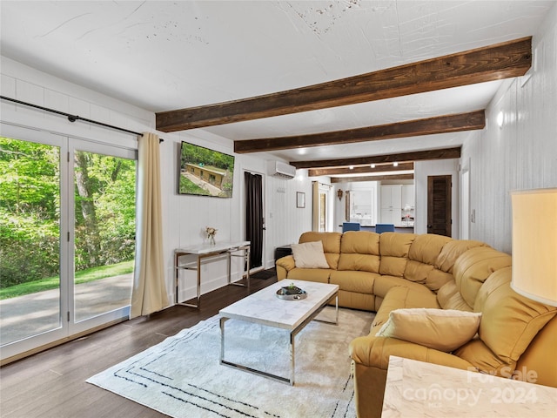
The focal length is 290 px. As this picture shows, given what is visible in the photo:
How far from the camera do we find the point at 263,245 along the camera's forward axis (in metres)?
6.04

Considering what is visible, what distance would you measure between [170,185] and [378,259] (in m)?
2.93

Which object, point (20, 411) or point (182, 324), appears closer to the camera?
point (20, 411)

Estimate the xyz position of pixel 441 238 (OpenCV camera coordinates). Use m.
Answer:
(1.96, 0.35, 3.49)

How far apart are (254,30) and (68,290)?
286 cm

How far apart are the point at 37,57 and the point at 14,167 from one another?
36.0 inches

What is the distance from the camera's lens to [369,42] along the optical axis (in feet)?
6.59

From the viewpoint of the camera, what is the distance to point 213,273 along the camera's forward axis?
15.4ft

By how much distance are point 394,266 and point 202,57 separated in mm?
3106

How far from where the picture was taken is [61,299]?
2.76 meters

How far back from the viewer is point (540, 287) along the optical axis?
86cm

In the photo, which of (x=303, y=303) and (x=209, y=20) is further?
(x=303, y=303)

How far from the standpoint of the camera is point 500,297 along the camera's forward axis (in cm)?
145

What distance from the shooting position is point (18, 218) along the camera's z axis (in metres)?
2.46

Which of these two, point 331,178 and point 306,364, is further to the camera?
point 331,178

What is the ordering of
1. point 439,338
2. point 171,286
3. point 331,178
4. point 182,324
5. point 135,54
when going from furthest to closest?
1. point 331,178
2. point 171,286
3. point 182,324
4. point 135,54
5. point 439,338

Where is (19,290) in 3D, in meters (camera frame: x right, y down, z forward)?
(-2.21, 0.70, 2.49)

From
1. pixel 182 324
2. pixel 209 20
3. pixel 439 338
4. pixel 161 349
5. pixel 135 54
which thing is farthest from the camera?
pixel 182 324

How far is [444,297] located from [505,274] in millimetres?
1033

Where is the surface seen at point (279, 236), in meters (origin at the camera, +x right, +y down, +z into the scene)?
(0.03, 0.63, 6.68)

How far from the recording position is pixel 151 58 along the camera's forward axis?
7.45 ft

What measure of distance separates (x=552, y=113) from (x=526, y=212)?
1.21 meters

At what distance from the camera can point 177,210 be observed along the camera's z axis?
3994 millimetres
